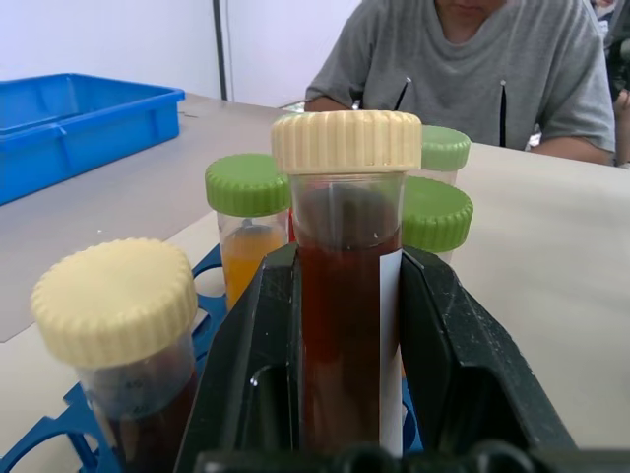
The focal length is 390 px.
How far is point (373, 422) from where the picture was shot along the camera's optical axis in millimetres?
91

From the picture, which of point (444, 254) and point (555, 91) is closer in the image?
point (444, 254)

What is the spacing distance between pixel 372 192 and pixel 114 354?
0.06 meters

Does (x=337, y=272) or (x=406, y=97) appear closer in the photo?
(x=337, y=272)

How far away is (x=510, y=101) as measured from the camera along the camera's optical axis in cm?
73.6

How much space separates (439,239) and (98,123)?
40.9cm

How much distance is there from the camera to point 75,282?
0.285 ft

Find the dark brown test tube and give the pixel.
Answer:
(340, 325)

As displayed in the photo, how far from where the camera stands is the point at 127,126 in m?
0.45

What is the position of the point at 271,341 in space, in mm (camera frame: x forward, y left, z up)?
(61, 6, -16)

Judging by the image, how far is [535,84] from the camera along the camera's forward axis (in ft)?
2.32

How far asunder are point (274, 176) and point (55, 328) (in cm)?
8.5

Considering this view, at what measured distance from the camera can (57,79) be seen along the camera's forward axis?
0.58m

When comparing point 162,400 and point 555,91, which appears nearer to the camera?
point 162,400

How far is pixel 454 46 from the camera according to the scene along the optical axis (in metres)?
0.74

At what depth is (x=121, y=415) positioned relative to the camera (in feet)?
0.32

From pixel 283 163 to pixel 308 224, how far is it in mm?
14

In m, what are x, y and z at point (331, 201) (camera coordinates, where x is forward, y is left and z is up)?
(0.078, -0.004, 0.007)
